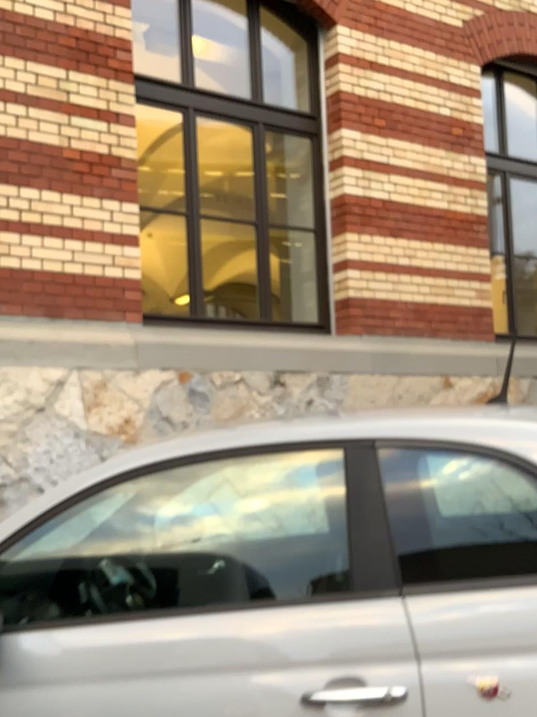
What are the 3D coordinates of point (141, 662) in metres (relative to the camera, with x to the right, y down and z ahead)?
(-0.30, 0.72, 2.15)

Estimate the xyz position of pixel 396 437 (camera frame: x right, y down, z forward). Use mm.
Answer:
(319, 198, 2280)

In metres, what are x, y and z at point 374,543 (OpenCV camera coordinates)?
(0.28, 0.48, 2.35)

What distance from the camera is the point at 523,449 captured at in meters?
2.24

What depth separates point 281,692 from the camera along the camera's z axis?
2067 millimetres

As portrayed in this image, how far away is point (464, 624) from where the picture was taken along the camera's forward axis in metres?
2.06

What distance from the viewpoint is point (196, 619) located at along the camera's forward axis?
2159mm

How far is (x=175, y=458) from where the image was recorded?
240cm

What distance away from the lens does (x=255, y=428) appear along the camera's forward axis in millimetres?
2405

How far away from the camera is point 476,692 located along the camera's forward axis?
1991 mm

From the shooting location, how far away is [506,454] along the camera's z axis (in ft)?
7.35

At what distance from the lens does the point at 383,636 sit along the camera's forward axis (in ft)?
6.82
